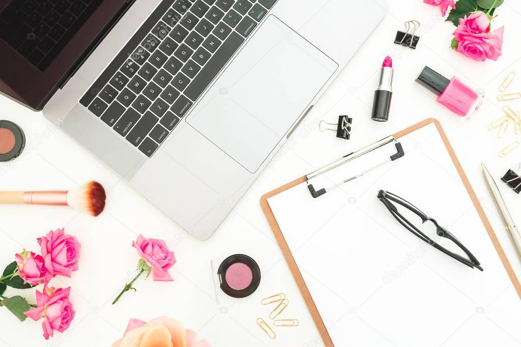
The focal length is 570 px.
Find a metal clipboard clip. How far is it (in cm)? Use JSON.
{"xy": [353, 157], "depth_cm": 65.7}
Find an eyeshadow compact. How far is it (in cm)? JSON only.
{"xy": [239, 276], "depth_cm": 65.2}
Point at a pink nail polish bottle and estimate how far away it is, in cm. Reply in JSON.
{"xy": [452, 92], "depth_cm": 65.9}
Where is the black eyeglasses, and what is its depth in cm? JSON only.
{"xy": [424, 220], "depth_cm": 63.4}
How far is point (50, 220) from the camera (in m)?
0.677
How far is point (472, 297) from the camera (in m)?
0.646
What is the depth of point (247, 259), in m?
0.652
